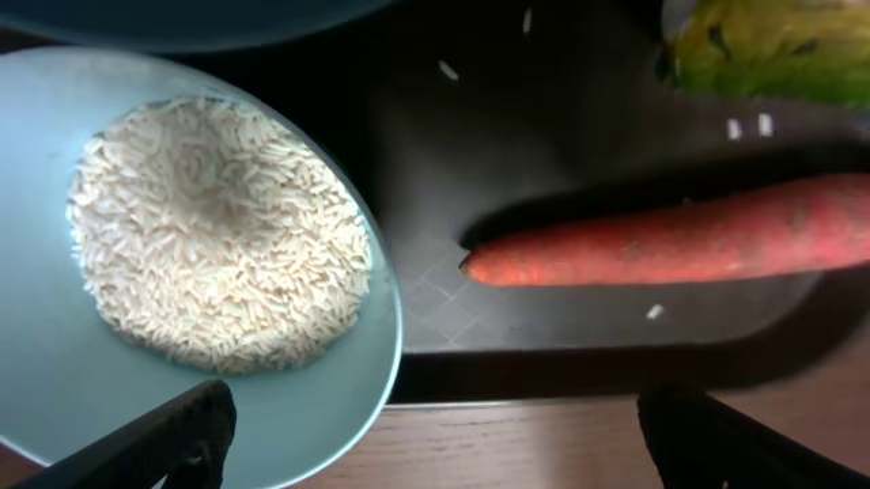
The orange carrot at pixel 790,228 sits 11.4 centimeters from the gripper's fingertips.
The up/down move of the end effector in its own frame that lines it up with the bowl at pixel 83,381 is 2.5 centimeters down.
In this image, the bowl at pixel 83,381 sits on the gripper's left.
